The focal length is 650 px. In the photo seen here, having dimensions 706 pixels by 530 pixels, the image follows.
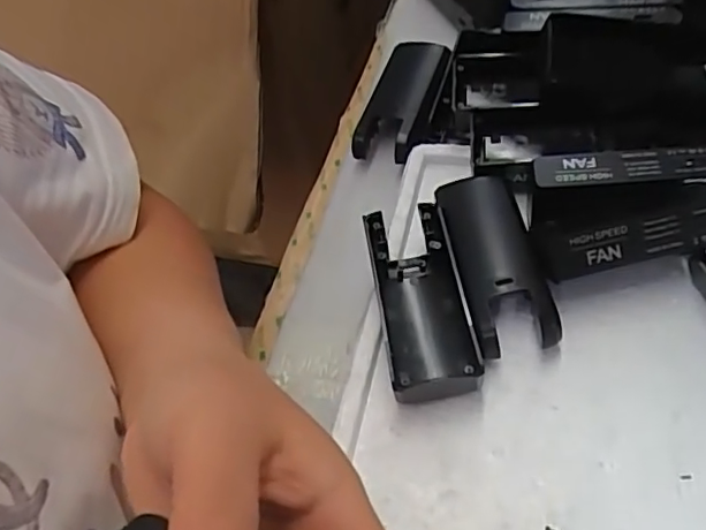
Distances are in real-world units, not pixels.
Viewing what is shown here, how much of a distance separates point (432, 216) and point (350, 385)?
0.100 meters

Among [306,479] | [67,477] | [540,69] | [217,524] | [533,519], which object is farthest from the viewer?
[540,69]

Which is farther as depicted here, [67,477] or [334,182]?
[334,182]

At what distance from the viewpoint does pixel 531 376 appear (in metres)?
0.313

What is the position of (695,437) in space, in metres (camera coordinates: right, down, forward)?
(0.154, 0.078, 0.285)

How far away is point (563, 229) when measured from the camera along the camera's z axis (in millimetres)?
323

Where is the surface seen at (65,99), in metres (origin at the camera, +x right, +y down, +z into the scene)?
(-0.138, -0.079, 0.321)

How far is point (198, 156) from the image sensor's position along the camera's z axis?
2.634 ft

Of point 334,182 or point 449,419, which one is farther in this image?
point 334,182

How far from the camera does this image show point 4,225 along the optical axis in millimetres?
255

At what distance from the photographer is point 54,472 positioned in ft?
0.714

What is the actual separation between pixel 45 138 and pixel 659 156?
0.299 m

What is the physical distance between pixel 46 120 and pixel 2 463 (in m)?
0.159

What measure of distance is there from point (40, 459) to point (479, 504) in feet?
0.588

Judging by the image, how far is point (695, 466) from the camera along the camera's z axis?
0.279 metres

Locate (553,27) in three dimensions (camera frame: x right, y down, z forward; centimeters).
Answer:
(11.6, -13.7, 36.9)

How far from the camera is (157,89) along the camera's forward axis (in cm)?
77.2

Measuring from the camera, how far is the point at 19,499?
0.681ft

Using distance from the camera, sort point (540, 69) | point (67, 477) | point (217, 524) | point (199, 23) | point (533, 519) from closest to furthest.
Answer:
point (217, 524) → point (67, 477) → point (533, 519) → point (540, 69) → point (199, 23)

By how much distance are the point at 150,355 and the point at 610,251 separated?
216 mm

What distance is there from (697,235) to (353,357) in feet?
0.607

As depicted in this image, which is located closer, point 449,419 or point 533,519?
point 533,519

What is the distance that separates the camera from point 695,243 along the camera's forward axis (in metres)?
0.317
